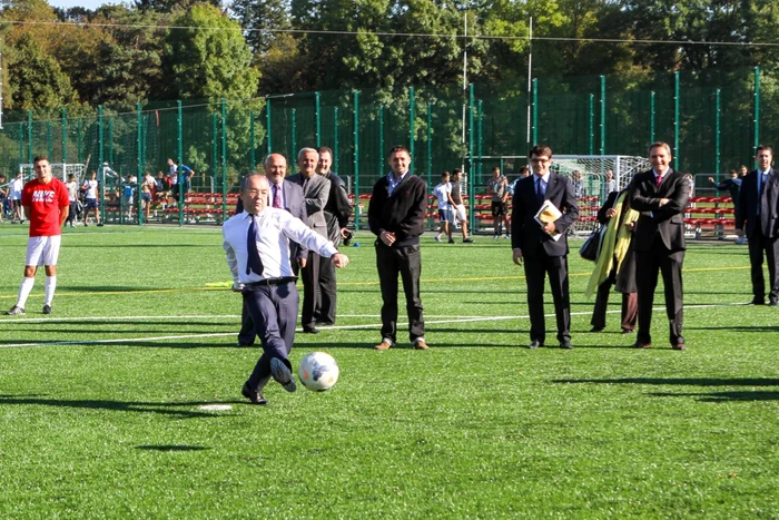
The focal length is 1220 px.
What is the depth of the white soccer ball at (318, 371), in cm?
818.0
